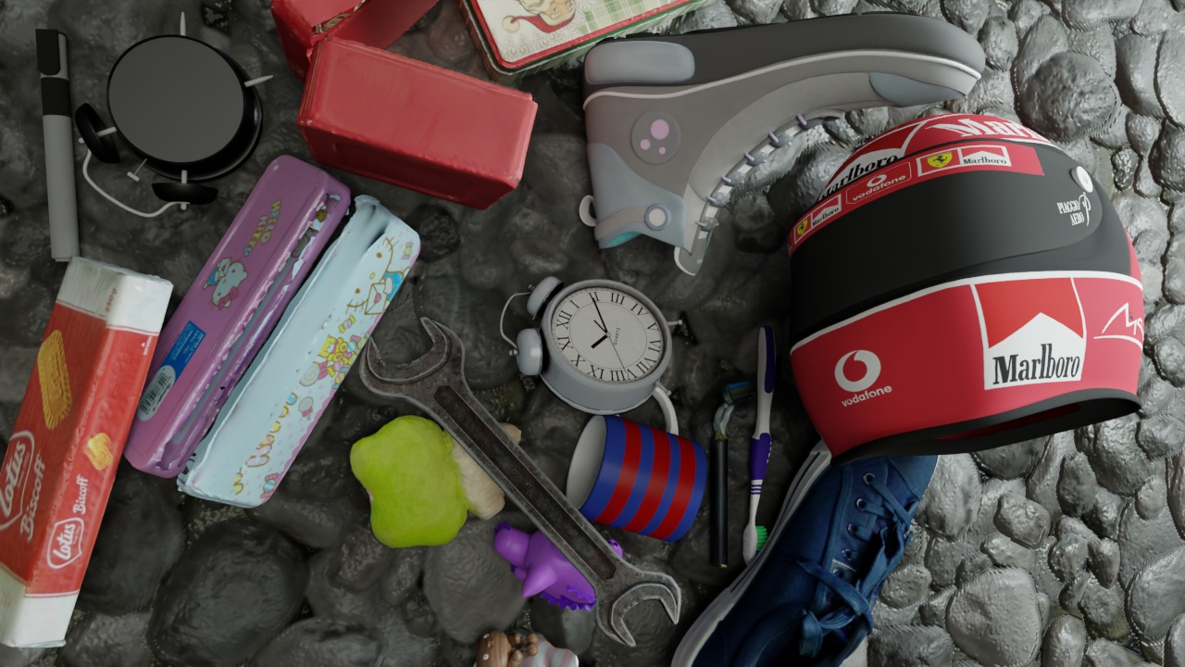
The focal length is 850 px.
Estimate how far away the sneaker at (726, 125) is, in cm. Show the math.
Edges: (583, 110), (984, 67)
Real span across the view ~ 26.5 cm
Span in pixels = sqrt((984 - 583)**2 + (110 - 67)**2) = 403 px
Distance = focal length * real span / span in pixels = 850 * 26.5 / 403 = 55.9 cm
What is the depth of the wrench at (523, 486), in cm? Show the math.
Edges: (417, 358), (674, 624)
Real span across the view ~ 24.1 cm
Span in pixels = sqrt((674 - 417)**2 + (624 - 358)**2) = 370 px
Distance = focal length * real span / span in pixels = 850 * 24.1 / 370 = 55.4 cm
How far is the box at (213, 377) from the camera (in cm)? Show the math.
Edges: (337, 179), (182, 491)
Real span across the view ~ 22.7 cm
Span in pixels = sqrt((337 - 182)**2 + (491 - 179)**2) = 348 px
Distance = focal length * real span / span in pixels = 850 * 22.7 / 348 = 55.4 cm
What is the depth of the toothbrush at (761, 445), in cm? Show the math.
Edges: (769, 326), (750, 561)
Real span across the view ~ 18.3 cm
Span in pixels = sqrt((769 - 750)**2 + (561 - 326)**2) = 236 px
Distance = focal length * real span / span in pixels = 850 * 18.3 / 236 = 65.9 cm
